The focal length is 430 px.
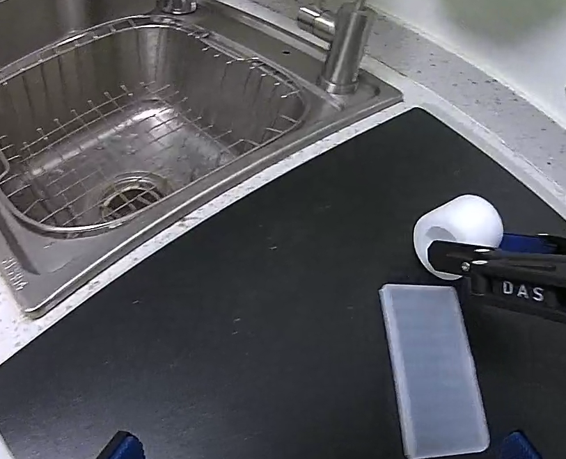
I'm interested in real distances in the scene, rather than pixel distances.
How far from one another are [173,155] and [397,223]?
13.38 inches

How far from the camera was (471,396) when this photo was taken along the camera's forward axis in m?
0.214

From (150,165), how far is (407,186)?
1.109 ft

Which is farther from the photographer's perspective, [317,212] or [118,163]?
[118,163]

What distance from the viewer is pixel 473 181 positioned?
0.357m

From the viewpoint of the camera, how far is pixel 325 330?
239 mm

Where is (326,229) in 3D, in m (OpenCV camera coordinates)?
(0.029, 0.000, 0.290)

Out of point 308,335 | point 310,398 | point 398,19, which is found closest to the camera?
point 310,398

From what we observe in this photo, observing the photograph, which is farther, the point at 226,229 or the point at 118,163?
the point at 118,163

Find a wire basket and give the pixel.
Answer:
(138, 142)

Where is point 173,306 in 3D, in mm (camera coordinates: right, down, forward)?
(-63, 42, 236)

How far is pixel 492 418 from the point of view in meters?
0.214

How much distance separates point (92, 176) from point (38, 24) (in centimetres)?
46.9

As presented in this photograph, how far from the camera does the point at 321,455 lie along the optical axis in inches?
7.52

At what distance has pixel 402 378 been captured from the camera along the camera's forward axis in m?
0.216

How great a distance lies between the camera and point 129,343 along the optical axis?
217 mm

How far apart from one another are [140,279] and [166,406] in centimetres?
7.9

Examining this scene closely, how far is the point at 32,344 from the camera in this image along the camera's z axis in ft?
0.678
